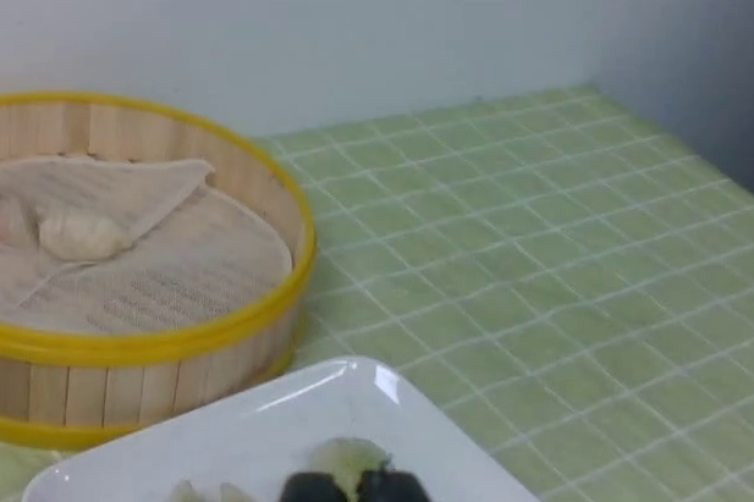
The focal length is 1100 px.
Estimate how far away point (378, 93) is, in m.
0.910
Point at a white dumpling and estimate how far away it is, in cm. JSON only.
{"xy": [86, 236], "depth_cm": 63.2}
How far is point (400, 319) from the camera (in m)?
0.703
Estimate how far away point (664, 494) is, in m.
0.616
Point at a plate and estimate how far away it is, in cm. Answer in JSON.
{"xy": [243, 440], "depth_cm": 57.8}
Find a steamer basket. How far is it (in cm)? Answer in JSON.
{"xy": [37, 389], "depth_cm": 53.7}
